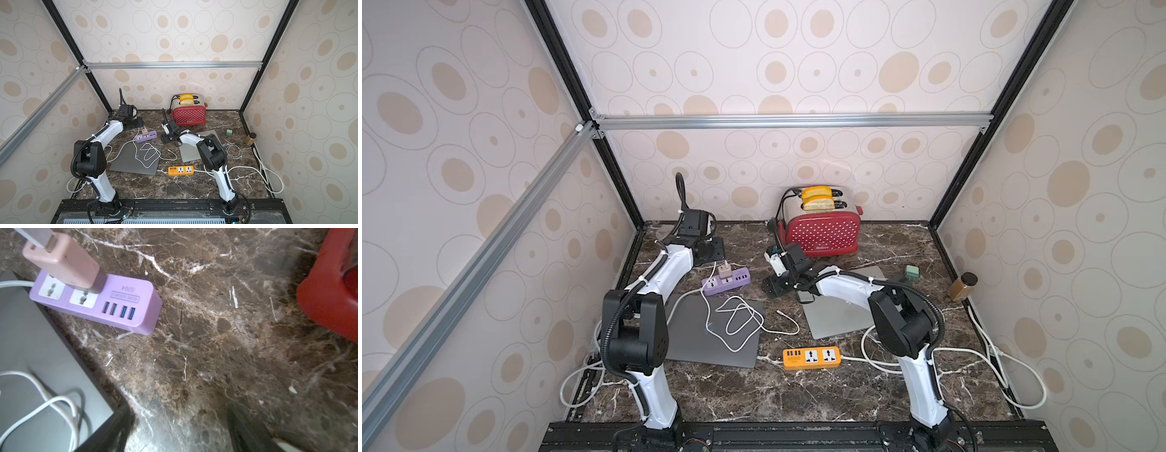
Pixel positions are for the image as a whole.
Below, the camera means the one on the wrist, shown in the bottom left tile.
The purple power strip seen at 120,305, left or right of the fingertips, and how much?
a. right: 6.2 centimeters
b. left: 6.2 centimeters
b
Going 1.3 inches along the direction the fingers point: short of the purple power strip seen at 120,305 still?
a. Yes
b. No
a
